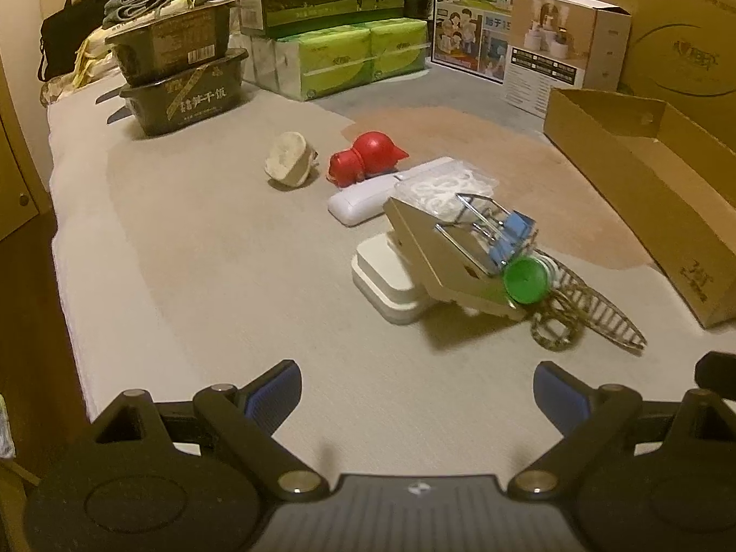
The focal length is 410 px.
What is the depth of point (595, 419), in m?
0.078
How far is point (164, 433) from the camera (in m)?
0.066
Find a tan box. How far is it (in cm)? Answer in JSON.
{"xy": [704, 253], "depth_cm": 25.1}
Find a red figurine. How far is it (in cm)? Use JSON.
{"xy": [373, 153], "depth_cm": 35.9}
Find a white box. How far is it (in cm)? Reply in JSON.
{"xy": [566, 40], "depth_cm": 43.7}
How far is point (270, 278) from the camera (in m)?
0.282
